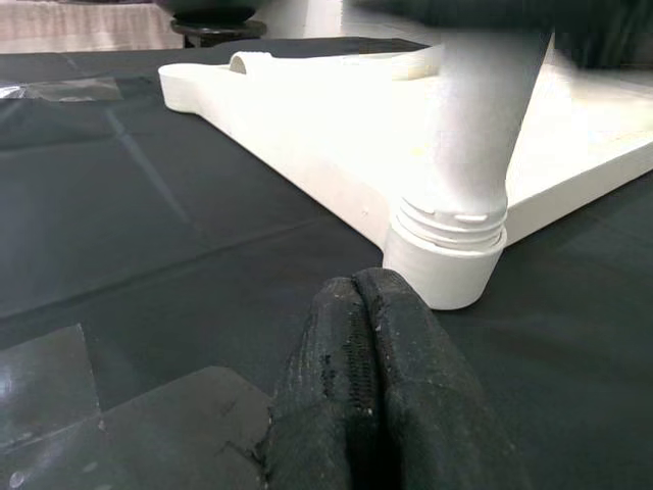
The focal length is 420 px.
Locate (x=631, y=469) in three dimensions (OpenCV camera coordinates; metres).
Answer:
(0.120, 0.086, 0.165)

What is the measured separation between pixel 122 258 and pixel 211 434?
129mm

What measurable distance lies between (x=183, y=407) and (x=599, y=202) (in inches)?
13.72

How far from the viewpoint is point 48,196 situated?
0.978 feet

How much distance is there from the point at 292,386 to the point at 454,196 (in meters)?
0.147

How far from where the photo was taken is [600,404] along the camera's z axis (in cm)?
18.7

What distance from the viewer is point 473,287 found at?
0.216 metres

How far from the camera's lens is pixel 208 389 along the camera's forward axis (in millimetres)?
182

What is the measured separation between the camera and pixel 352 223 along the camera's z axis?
280mm

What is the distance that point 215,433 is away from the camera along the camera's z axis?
0.547 feet

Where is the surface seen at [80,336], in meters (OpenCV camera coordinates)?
(-0.114, 0.041, 0.200)

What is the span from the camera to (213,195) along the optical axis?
12.35 inches

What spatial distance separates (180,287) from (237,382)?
72 mm

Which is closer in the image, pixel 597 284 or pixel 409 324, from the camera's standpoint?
pixel 409 324

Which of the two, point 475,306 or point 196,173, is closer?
point 475,306

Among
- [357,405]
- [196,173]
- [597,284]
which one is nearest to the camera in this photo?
[357,405]

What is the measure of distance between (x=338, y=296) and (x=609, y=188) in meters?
0.354

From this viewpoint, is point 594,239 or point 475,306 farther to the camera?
point 594,239

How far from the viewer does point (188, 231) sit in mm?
276

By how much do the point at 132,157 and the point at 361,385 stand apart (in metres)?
0.351

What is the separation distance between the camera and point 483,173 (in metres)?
0.183

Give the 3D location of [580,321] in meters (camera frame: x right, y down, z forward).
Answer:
(0.141, 0.040, 0.229)

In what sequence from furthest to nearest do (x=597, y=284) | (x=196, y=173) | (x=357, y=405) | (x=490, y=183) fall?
1. (x=196, y=173)
2. (x=597, y=284)
3. (x=490, y=183)
4. (x=357, y=405)
